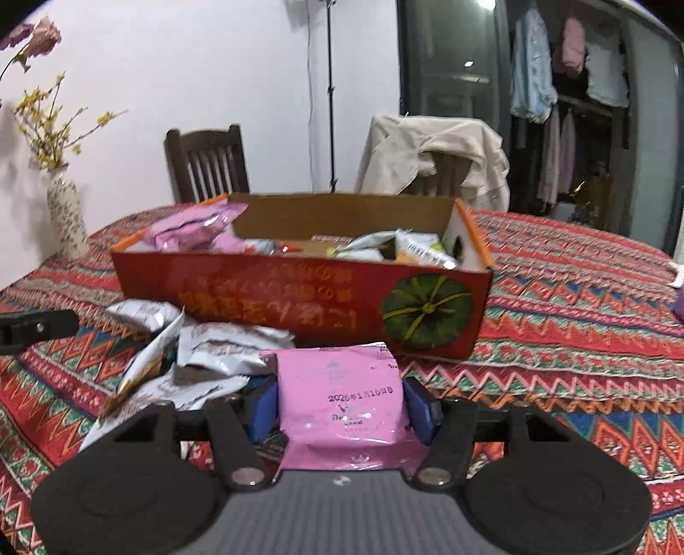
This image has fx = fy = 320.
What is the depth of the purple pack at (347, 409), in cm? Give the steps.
Real size ≈ 5.0 cm
Edges: (279, 413), (404, 407)
Size in pixels = sqrt((404 - 279)^2 + (413 - 407)^2) = 125 px
Distance from the camera = focal length * real size / size in pixels = 320 * 5.0 / 125 = 12.8 cm
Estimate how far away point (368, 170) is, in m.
1.115
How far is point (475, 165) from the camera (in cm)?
98.9
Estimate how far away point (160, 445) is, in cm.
6.3
